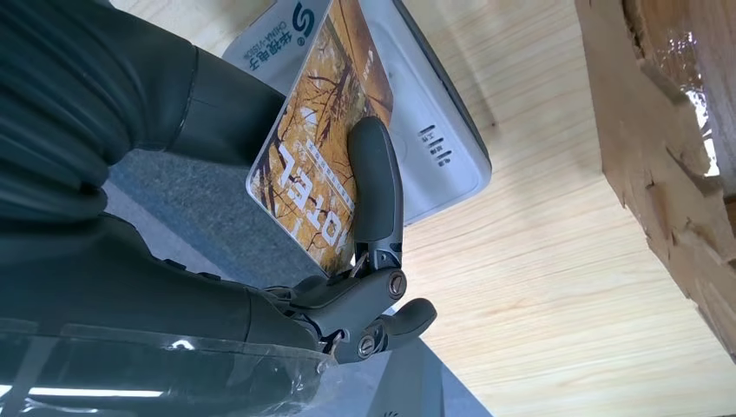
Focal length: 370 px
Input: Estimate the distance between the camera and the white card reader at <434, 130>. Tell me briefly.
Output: Approximately 0.17 m.
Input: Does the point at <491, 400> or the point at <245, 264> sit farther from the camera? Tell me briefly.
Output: That would be the point at <245, 264>.
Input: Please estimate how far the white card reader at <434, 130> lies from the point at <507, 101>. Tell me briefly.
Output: About 0.05 m.
